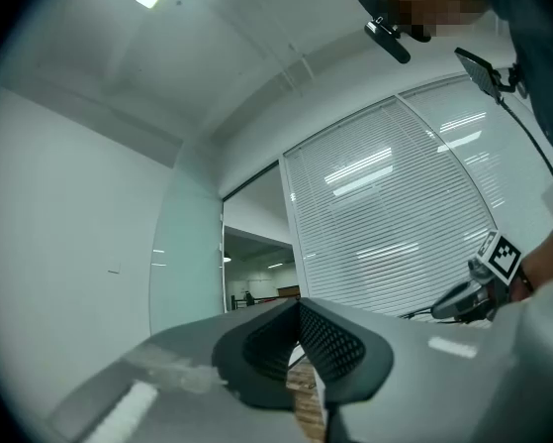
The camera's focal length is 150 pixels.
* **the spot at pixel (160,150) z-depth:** 1.39 m
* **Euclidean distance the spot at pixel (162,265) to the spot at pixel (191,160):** 1.20 m
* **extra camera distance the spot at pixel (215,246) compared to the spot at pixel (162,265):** 0.46 m
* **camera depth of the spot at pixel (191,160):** 1.58 m
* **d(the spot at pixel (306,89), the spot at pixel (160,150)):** 1.77 m
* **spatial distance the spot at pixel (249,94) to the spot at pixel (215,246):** 1.78 m
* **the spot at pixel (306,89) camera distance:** 1.33 m
